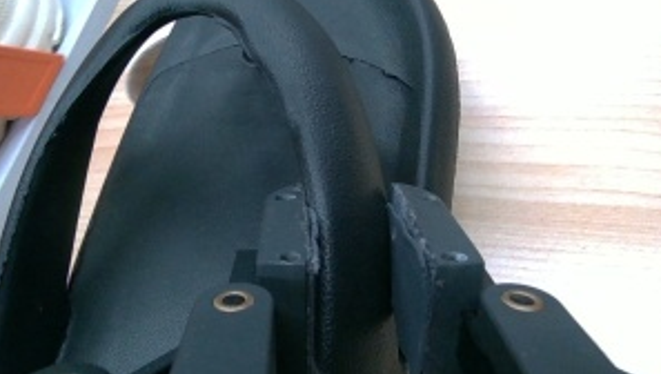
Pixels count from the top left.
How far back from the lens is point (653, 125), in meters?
Roughly 0.167m.
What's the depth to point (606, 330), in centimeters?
That's 14.1cm.
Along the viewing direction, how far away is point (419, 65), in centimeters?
It's about 14.4cm away.
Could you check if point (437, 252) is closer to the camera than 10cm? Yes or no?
Yes
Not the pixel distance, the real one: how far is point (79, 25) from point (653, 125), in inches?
Estimated: 10.4in.
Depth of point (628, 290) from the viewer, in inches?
It's 5.7in away.
